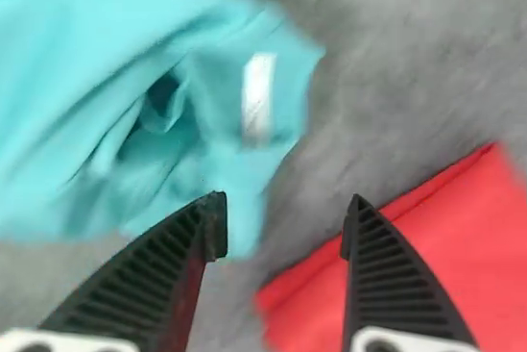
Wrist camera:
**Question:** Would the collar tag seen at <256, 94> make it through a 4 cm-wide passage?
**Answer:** yes

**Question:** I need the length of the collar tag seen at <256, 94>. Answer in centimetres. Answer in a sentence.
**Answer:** At its longest, the collar tag seen at <256, 94> measures roughly 4.7 cm.

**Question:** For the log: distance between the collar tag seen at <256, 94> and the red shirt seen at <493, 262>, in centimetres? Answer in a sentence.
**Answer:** The distance from the collar tag seen at <256, 94> to the red shirt seen at <493, 262> is 16.6 cm.

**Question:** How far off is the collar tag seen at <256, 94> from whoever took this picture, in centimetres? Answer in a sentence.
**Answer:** The estimated depth of the collar tag seen at <256, 94> from the camera is 21.1 cm.

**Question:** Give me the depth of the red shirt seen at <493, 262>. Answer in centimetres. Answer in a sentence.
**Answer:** Along the camera's viewing axis, the red shirt seen at <493, 262> is 24.7 cm out.

